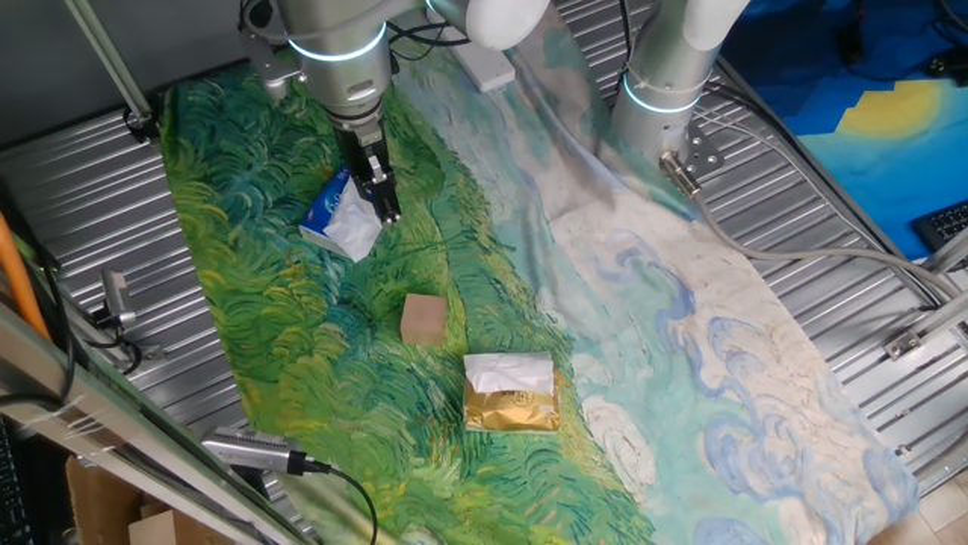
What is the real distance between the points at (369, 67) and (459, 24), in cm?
11.7
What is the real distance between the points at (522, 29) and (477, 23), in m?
0.05
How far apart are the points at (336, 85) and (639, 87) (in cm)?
53.3
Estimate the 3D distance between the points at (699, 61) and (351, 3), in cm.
56.1
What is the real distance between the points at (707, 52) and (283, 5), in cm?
60.7
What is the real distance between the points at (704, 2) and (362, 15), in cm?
46.3
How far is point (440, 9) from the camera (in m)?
0.65
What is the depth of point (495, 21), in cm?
62.2
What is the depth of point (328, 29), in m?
0.65
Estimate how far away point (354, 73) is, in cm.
70.4
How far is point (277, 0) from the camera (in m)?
0.64
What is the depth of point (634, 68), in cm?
105.8
